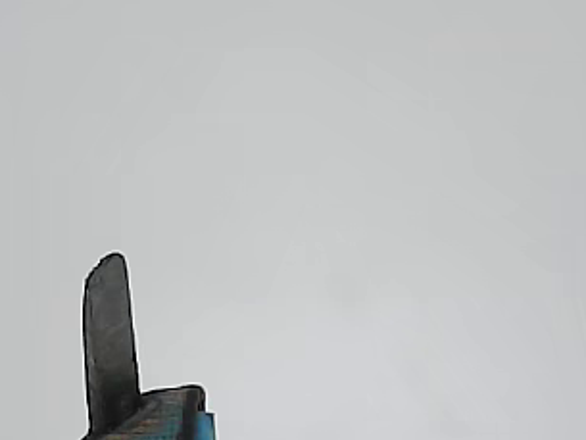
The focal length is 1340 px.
<question>Not the pixel distance, the real one: how far is pixel 492,73 from pixel 423,258?</question>
<answer>5.1 cm</answer>
<question>What distance is pixel 143,118 from the camera at?</question>
<answer>31.6 cm</answer>
<question>i need the depth for pixel 498,137</question>
<answer>30.9 cm</answer>
<question>How far is pixel 244,10 located from pixel 498,137?</question>
<answer>7.0 cm</answer>
<question>need distance pixel 12,41 to pixel 556,198</question>
<answer>14.0 cm</answer>
<question>the depth at pixel 12,41?</question>
<answer>32.7 cm</answer>
